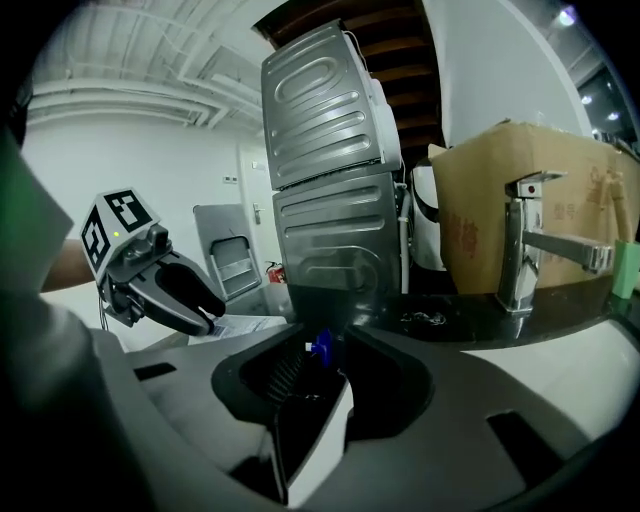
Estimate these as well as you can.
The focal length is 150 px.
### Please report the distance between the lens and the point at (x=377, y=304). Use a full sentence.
The camera's distance to the point at (x=377, y=304) comes out to 9.1 inches.

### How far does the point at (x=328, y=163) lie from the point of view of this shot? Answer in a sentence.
The range from the camera to the point at (x=328, y=163) is 19.3 inches.

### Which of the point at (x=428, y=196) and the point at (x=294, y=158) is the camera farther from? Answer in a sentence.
Between the point at (x=428, y=196) and the point at (x=294, y=158), the greater distance from the camera belongs to the point at (x=428, y=196).

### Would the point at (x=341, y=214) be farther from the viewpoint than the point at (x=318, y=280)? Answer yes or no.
no

